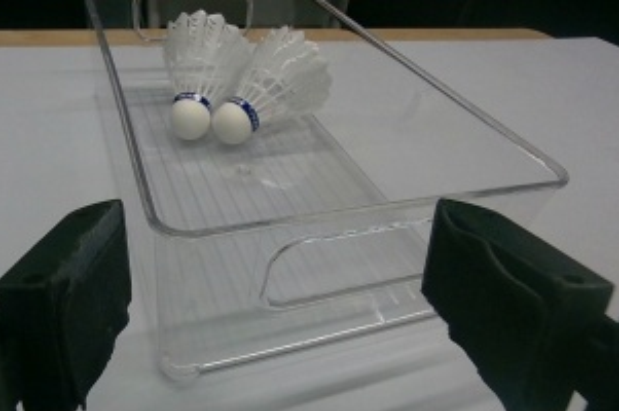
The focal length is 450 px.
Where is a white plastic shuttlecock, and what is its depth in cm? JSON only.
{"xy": [280, 91], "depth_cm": 28.3}
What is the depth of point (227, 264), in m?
0.13
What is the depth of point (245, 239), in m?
0.12
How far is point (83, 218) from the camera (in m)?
0.09
